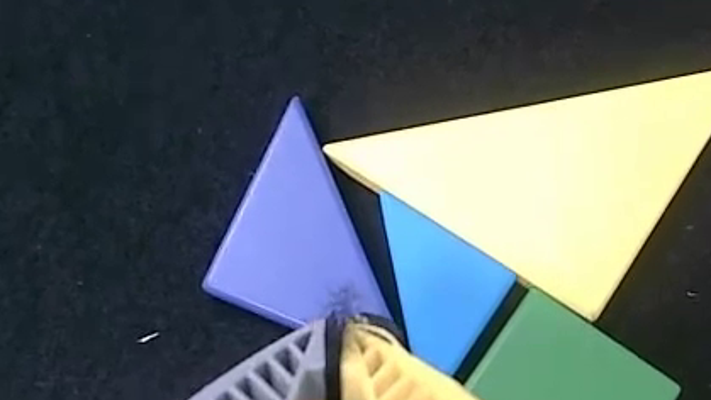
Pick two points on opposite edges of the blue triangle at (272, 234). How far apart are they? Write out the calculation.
Real size ≈ 3.0 cm
Edges: (212, 260), (344, 205)
Size in pixels = √((344 - 212)² + (260 - 205)²) = 143 px
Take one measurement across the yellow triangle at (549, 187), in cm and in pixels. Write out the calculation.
Real size ≈ 4.5 cm
Edges: (534, 106), (573, 309)
Size in pixels = √((573 - 534)² + (309 - 106)²) = 207 px
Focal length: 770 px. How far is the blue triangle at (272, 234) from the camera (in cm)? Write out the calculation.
Depth = focal length × real size / size in pixels = 770 × 3.0 / 143 = 16.2 cm
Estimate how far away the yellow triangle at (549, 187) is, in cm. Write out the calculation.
Depth = focal length × real size / size in pixels = 770 × 4.5 / 207 = 16.7 cm
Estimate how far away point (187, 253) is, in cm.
17.5
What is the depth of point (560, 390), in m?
0.151
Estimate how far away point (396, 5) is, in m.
0.192
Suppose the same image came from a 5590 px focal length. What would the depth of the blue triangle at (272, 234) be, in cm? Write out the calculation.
Depth = focal length × real size / size in pixels = 5590 × 3.0 / 143 = 117.3 cm
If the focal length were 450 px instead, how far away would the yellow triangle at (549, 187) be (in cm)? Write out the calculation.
Depth = focal length × real size / size in pixels = 450 × 4.5 / 207 = 9.8 cm
